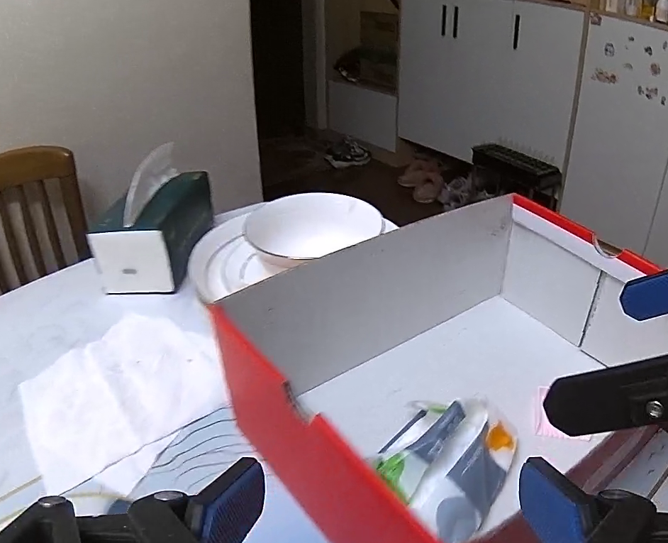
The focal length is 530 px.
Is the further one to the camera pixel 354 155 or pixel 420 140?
pixel 354 155

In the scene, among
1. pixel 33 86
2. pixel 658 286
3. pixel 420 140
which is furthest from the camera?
pixel 420 140

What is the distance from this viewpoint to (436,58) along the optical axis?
2338 millimetres

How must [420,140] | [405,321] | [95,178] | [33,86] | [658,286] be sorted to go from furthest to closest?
[420,140] > [95,178] > [33,86] > [405,321] > [658,286]

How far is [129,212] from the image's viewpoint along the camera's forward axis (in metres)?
0.492

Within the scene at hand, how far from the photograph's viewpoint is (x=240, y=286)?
0.466 m

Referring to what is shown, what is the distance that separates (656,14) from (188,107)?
1681 mm

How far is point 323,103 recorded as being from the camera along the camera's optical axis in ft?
10.495

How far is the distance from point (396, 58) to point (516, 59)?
2.499 feet

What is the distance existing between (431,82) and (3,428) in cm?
241.3

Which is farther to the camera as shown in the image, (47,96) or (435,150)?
(435,150)

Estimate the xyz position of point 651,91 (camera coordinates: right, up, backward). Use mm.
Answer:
(1080, 673, -1552)

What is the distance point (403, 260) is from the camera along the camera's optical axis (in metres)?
0.404

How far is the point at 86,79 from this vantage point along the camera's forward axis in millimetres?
1066

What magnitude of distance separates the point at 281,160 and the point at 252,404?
9.138ft

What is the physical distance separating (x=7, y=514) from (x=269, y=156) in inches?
112.80

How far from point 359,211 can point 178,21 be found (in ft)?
3.108

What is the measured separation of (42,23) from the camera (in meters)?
0.943

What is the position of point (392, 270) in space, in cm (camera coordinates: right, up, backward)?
(4.4, 0.1, -40.1)

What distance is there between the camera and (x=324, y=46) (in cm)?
300.8

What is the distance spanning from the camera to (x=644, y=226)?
1.739 m

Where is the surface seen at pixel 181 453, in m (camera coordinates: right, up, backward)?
(-0.112, -0.127, -0.356)

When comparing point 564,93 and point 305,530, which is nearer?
point 305,530
